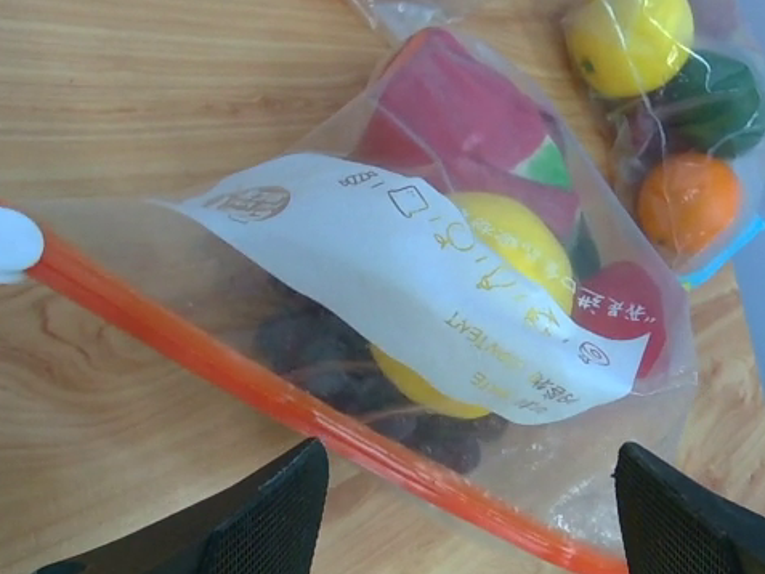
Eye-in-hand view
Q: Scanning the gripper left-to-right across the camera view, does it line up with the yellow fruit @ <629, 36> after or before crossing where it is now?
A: after
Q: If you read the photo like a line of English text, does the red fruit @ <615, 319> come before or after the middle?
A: after
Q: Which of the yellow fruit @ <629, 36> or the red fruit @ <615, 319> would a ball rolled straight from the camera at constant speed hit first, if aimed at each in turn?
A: the red fruit
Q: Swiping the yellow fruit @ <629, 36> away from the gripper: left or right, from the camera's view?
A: right
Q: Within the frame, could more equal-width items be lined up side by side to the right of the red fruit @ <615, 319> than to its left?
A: no
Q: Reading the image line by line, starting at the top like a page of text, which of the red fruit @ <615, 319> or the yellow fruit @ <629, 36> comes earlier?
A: the yellow fruit
